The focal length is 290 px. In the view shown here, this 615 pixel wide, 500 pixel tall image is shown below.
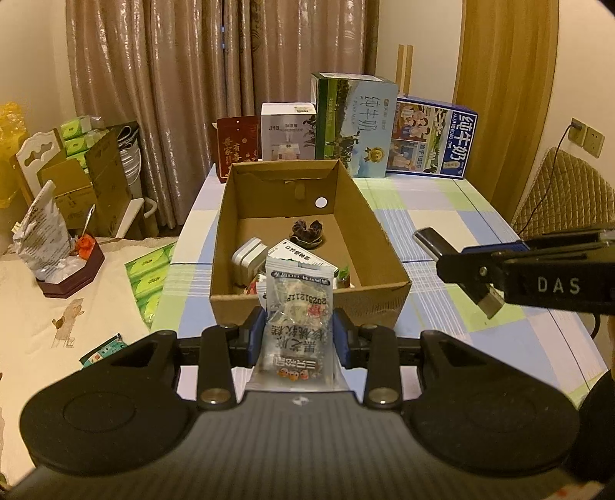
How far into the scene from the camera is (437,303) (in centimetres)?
43.6

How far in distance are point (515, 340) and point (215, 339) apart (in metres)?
0.490

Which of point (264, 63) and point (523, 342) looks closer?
point (523, 342)

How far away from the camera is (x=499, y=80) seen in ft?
2.253

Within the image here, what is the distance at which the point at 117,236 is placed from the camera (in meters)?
1.075

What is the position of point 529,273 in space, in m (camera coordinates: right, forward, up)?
(0.096, 0.091, -0.012)

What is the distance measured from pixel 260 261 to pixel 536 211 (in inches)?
43.05

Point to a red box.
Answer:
(238,142)

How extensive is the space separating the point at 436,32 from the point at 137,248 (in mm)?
1333

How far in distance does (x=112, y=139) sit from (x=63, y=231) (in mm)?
535

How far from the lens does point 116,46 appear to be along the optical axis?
43.89 inches

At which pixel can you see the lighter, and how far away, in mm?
(437, 242), 185 mm

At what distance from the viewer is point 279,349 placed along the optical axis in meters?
0.133

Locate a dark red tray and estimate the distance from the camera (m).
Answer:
(73, 269), 0.755 m

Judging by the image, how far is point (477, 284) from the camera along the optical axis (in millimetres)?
150

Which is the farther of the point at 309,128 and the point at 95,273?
the point at 95,273

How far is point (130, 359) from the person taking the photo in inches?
2.91

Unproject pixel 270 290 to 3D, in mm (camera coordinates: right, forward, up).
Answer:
(-16, 154, -25)

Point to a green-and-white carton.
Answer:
(304, 256)

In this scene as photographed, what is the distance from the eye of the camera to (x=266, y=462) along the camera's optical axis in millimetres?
41

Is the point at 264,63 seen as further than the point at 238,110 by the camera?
No

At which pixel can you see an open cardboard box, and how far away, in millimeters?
[384, 300], 301 millimeters

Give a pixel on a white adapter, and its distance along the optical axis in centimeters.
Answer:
(248, 258), 42.2 centimeters
